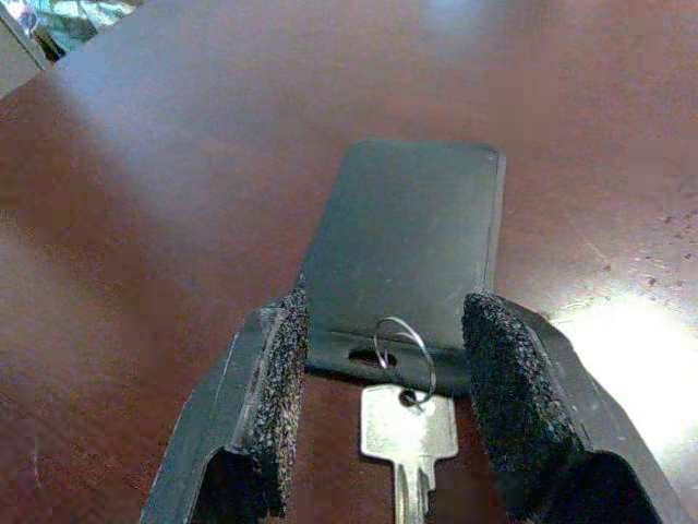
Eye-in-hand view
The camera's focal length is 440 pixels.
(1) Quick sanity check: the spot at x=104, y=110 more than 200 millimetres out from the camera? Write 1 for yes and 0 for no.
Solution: 1
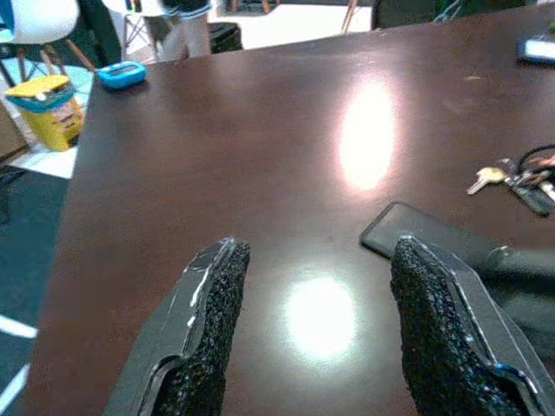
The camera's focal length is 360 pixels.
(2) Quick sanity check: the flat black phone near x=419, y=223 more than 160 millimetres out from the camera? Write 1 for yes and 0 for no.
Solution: 1
